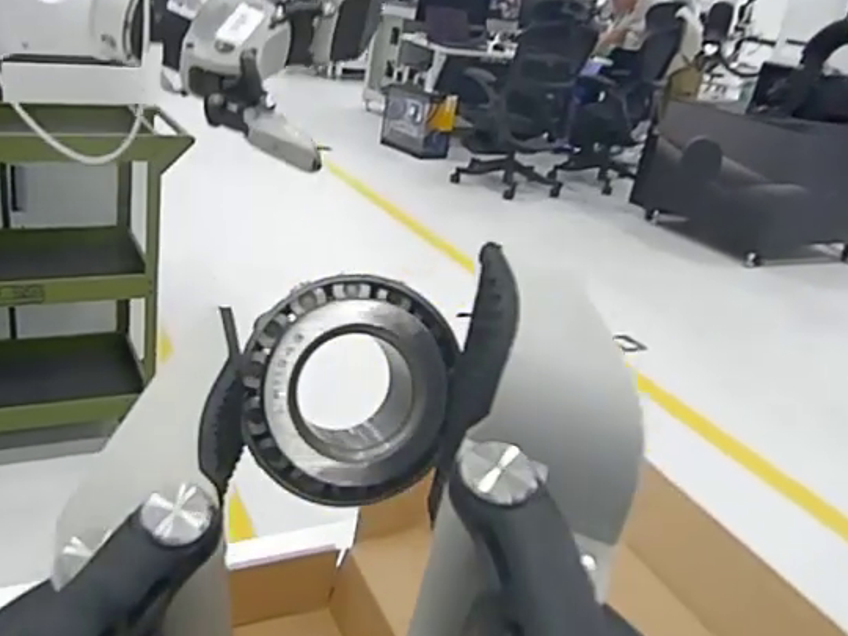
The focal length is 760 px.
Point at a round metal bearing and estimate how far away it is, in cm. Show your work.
Pixel: (354, 465)
Edge pixels: (318, 501), (368, 277)
Span in pixels = √((368 − 318)² + (501 − 277)²) = 230 px
Actual span ≈ 3.6 cm
Depth = focal length × actual span / span in pixels = 760 × 3.6 / 230 = 11.9 cm
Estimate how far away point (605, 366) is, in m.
0.098
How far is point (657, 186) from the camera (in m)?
3.539
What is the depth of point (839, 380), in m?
2.457
